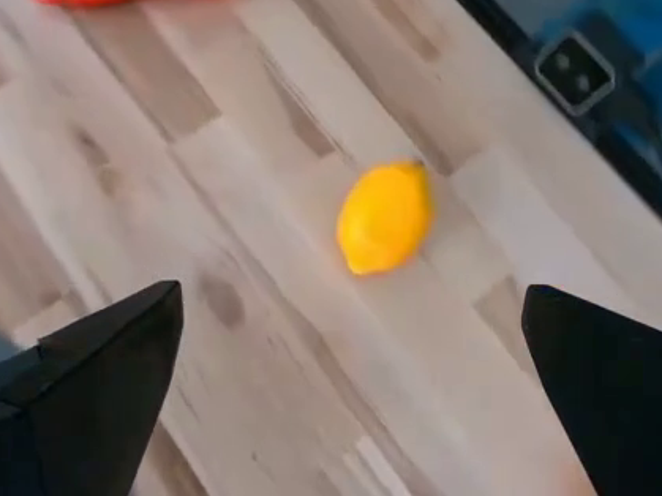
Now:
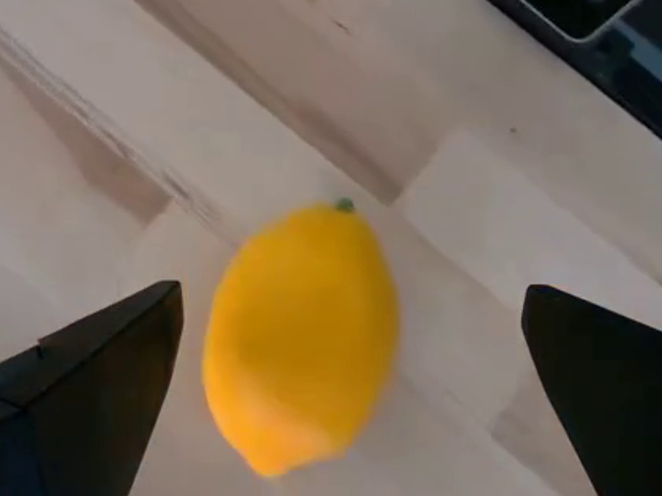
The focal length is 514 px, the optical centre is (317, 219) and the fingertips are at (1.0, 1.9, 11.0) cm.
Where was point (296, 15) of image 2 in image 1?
[416, 68]
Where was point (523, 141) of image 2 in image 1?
[530, 159]
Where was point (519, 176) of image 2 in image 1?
[523, 177]
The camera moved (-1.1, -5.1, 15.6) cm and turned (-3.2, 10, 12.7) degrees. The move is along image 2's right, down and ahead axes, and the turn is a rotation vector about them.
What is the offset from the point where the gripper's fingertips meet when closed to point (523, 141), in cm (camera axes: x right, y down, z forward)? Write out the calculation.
Match in image 1: (530, 159)
Lens distortion: small
Corrected for the turn = (530, 159) rotated by (3.2, -10, -12.7) degrees = (413, 100)
Shift in x = 413 - 523 = -110 px
Pixels from centre = 413 - 317 = 96 px
Depth = (focal length * move right - pixels from centre * move ahead) / shift = (514 * (-1.1) - 96 * 15.6) / (-110) = (-565.4 - 1497.6) / (-110) = -2063 / (-110) = 18.8 cm
Right of the camera = (x - centre x) * depth / focal length = (523 - 317) * 18.8 / 514 = 7.5 cm
Down from the camera = (y - centre y) * depth / focal length = (141 - 219) * 18.8 / 514 = -2.9 cm
Offset = (right, down, depth) - fingertips = (7.5, -2.9, 18.8) - (1.0, 1.9, 11.0) = (6.5, -4.8, 7.8) cm
If I closed now, would that point be between the fingertips? no
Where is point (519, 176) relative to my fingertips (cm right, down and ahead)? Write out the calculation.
Match in image 1: (523, 177)
Lens distortion: small
Corrected for the turn = (523, 177) rotated by (3.2, -10, -12.7) degrees = (410, 118)
Shift in x = 410 - 519 = -109 px
Pixels from centre = 410 - 317 = 93 px
Depth = (focal length * move right - pixels from centre * move ahead) / shift = (514 * (-1.1) - 93 * 15.6) / (-109) = (-565.4 - 1450.8) / (-109) = -2016.2 / (-109) = 18.5 cm
Right of the camera = (x - centre x) * depth / focal length = (519 - 317) * 18.5 / 514 = 7.3 cm
Down from the camera = (y - centre y) * depth / focal length = (176 - 219) * 18.5 / 514 = -1.5 cm
Offset = (right, down, depth) - fingertips = (7.3, -1.5, 18.5) - (1.0, 1.9, 11.0) = (6.3, -3.4, 7.5) cm
If I closed now, would that point be between the fingertips? no
